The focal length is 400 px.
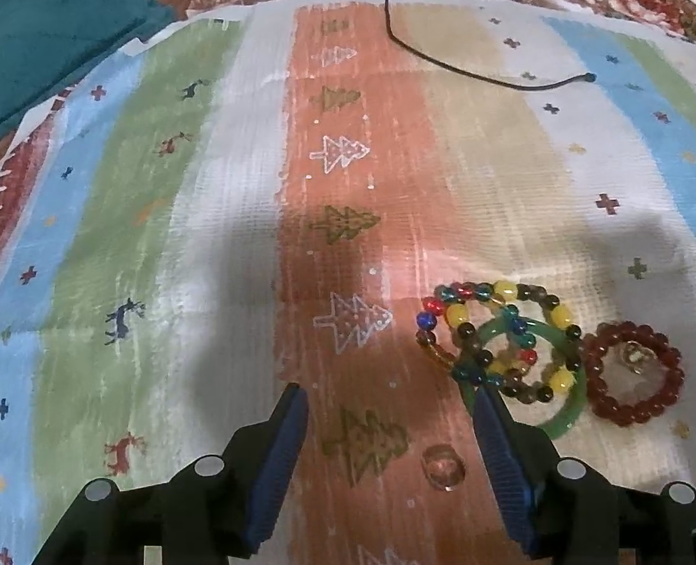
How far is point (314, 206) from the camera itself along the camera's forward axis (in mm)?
249

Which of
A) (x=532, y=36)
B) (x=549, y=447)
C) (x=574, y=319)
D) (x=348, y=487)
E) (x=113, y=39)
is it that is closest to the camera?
(x=549, y=447)

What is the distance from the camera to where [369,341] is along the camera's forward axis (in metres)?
0.205

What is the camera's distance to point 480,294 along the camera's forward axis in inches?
8.43

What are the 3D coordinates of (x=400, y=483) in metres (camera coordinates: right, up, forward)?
(0.023, -0.094, 0.167)

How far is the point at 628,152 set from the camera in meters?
0.263

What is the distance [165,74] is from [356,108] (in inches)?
9.12

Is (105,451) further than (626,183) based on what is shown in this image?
No

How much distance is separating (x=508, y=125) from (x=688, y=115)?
0.881 ft

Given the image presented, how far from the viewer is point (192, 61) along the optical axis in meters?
0.359

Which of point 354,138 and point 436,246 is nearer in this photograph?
point 436,246

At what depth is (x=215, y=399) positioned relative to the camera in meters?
0.192

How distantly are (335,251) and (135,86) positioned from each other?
32.7 cm

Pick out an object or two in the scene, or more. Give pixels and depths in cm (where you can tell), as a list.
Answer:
- teal cushion (36, 34)
- green bangle (566, 419)
- dark red bead bracelet (634, 329)
- striped cloth (126, 195): 27.2 cm
- small clear ring (444, 467)
- black cable (482, 77)

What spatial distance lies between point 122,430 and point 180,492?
0.158m

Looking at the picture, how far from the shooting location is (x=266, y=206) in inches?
9.88

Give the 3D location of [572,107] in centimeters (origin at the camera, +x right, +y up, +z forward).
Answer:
(19.9, 16.4, 29.2)

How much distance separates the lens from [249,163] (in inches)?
10.71
